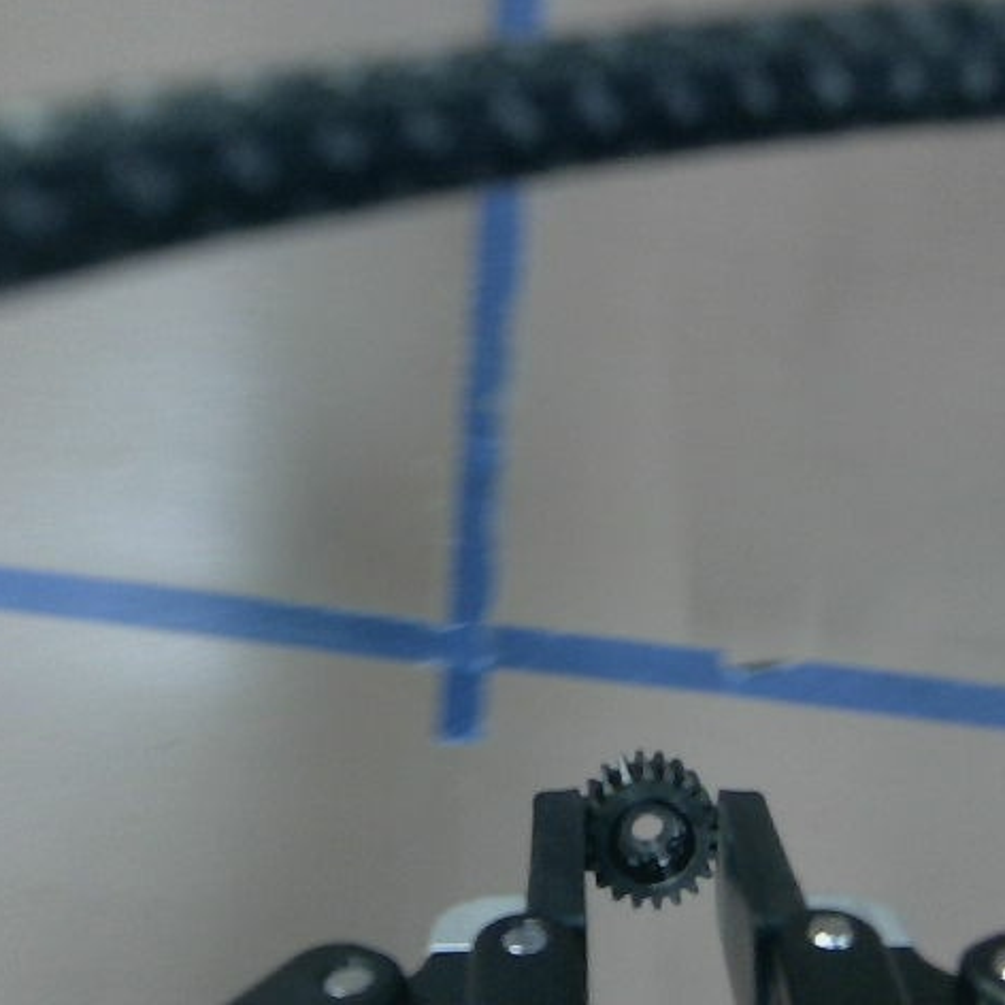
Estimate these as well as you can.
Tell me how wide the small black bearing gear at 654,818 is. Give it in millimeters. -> 19 mm.
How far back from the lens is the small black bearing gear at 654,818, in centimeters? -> 14.8 cm.
